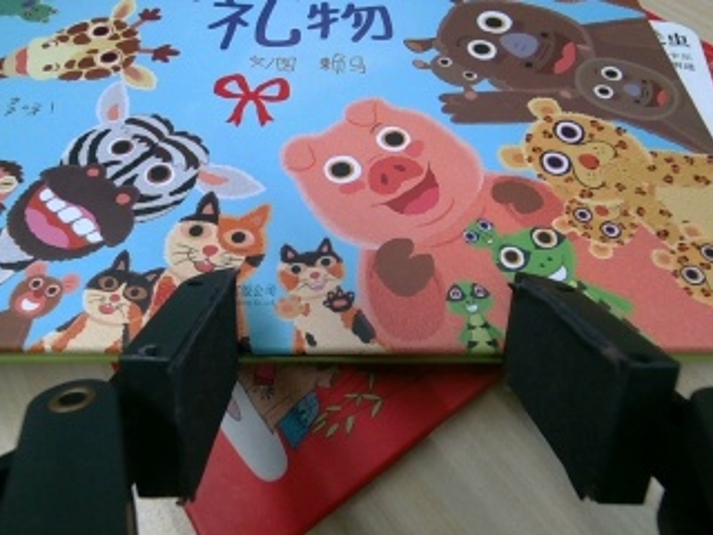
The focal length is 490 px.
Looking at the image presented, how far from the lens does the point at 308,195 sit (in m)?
0.12

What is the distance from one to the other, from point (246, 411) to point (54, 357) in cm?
4.6

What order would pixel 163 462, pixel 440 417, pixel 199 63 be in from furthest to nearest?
1. pixel 199 63
2. pixel 440 417
3. pixel 163 462

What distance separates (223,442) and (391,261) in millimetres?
60

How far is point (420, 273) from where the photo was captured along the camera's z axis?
105mm

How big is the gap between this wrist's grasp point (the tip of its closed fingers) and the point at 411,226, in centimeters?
2.0

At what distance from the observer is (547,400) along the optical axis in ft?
0.27

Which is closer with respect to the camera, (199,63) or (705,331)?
(705,331)

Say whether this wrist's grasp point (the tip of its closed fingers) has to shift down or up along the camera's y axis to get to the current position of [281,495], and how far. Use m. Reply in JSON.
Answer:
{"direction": "down", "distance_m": 0.047}

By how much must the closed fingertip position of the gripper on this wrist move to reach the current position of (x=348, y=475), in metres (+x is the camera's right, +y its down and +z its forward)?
(-0.003, 0.043, 0.001)

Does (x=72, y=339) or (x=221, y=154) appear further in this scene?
(x=221, y=154)

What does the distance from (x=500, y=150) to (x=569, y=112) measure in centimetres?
2.9

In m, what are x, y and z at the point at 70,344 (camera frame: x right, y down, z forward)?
(-0.058, 0.015, 0.093)

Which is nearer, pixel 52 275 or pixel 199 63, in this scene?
pixel 52 275

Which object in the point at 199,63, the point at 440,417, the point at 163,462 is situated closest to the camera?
the point at 163,462

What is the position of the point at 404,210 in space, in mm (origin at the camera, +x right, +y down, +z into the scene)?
(11, -14, 116)

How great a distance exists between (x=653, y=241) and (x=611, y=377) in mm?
61

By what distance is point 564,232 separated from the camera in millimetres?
115

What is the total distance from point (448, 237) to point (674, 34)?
0.470 feet

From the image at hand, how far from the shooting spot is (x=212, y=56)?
0.15 meters

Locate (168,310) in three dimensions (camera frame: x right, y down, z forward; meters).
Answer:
(-0.030, 0.007, 0.076)

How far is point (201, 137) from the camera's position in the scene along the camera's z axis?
12.9 centimetres

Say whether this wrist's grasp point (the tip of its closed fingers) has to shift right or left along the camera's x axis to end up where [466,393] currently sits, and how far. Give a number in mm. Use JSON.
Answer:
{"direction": "right", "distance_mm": 27}

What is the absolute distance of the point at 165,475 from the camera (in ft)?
0.21

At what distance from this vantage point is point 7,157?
0.12 m

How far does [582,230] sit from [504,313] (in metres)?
0.03

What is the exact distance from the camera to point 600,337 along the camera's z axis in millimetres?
72
